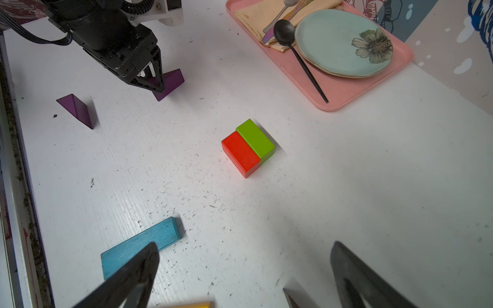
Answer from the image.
Operator: Find the depth of the red wooden brick @ (242, 155). I need it in centimetres. A rough figure will do. Answer in a sentence.
Robot: The depth is 25 cm.
Operator: What's the along-axis gap between the gripper tips and the green wooden brick @ (257, 140), in centimetres? A rough figure will do. Answer in a sentence.
Robot: I'd say 18 cm.
Operator: Is the gripper lined up with the green wooden brick @ (257, 140) to within 1 cm? Write 1 for yes and 0 for no.
Robot: 0
Operator: If the jaws kept going straight ahead, would they pass within 5 cm of the red wooden brick @ (242, 155)? Write 1 for yes and 0 for no.
Robot: 1
